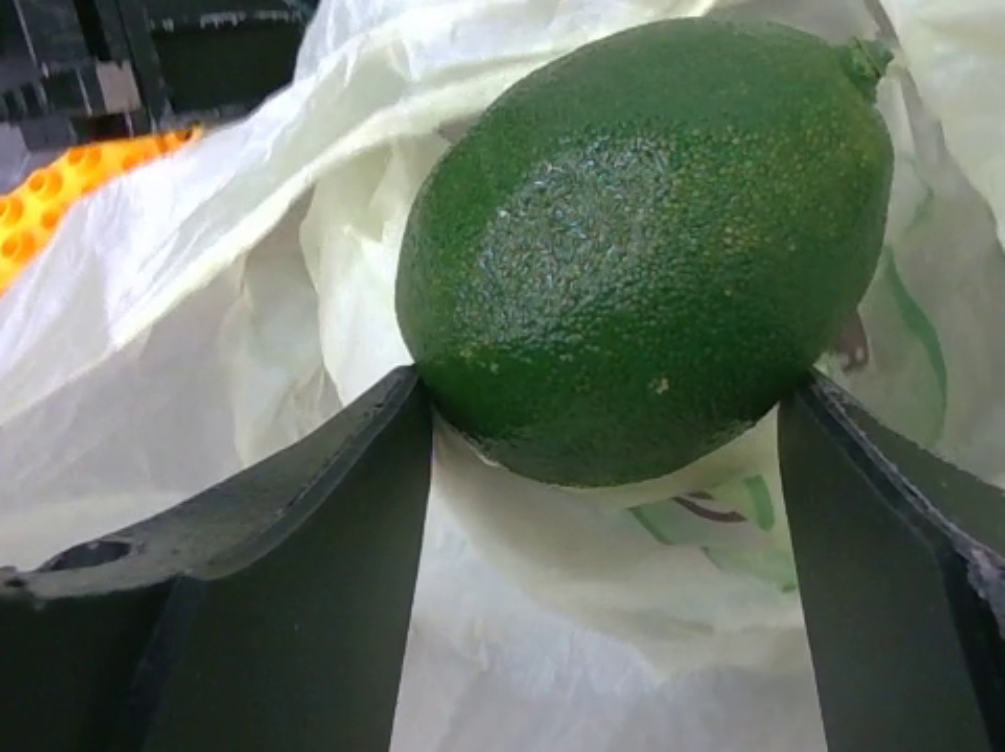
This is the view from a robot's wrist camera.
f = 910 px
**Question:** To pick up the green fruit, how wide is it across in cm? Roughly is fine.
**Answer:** Looks like 7 cm.

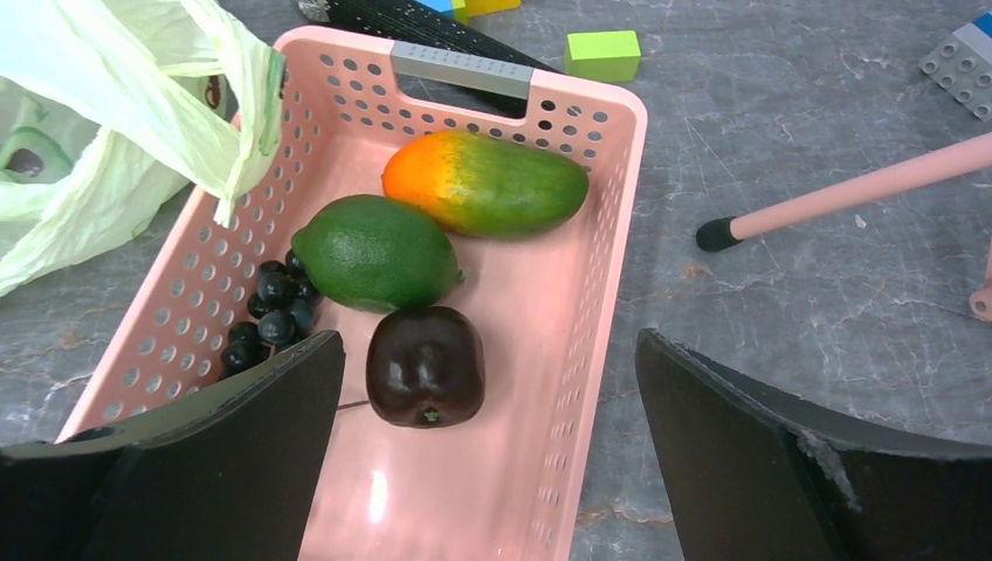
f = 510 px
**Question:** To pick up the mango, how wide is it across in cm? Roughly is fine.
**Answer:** Looks like 6 cm.

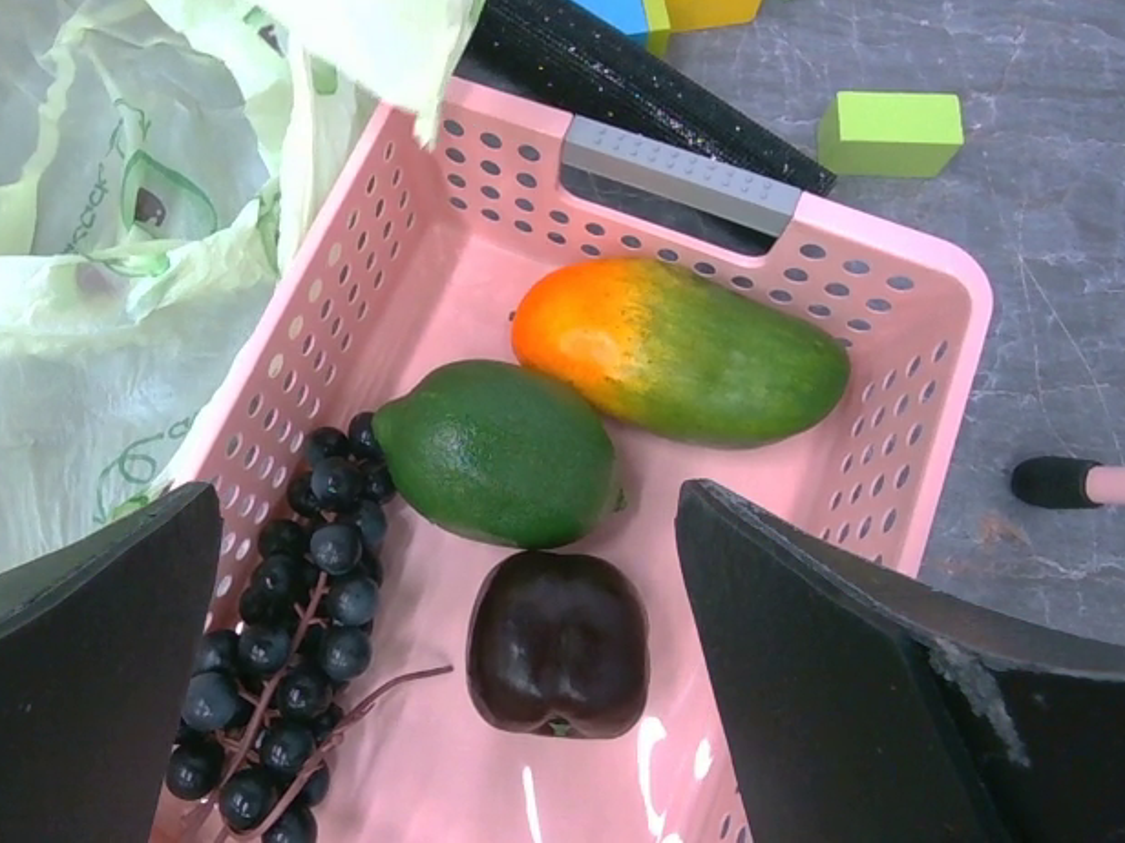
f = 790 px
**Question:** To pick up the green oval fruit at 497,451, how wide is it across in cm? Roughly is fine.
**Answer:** Looks like 7 cm.

